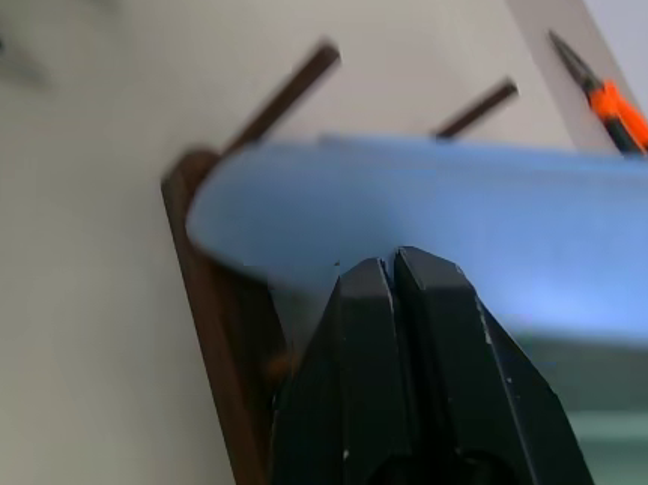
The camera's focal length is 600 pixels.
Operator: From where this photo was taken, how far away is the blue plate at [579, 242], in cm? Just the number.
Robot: 10
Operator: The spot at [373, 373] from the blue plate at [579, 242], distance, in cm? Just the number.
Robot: 6
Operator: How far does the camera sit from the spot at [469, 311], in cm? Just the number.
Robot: 7
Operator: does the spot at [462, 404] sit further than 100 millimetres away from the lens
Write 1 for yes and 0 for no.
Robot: 0
